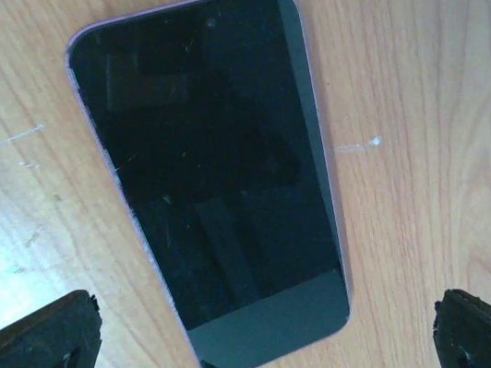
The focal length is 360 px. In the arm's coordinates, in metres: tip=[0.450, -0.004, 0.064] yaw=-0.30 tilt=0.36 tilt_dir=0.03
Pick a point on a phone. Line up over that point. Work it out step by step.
Phone: pixel (194, 89)
Spot straight below the gripper: (227, 238)
Offset right in the image ~ -0.009 m
Offset up in the image ~ 0.055 m
Image right, in the arm's axes = (cos(yaw), sin(yaw)) = (cos(-0.30), sin(-0.30)) = (0.955, -0.296)
Image up, in the arm's axes = (-sin(yaw), cos(yaw)) = (0.296, 0.955)
Move = offset right * image right + offset up * image up = -0.009 * (0.955, -0.296) + 0.055 * (0.296, 0.955) = (0.008, 0.055) m
Goal = tip + move = (0.450, -0.004) + (0.008, 0.055) = (0.458, 0.051) m
Distance to move = sqrt(0.008**2 + 0.055**2) = 0.056 m
Lined up to begin with (within 0.02 m)? 0.056 >= 0.02, so no
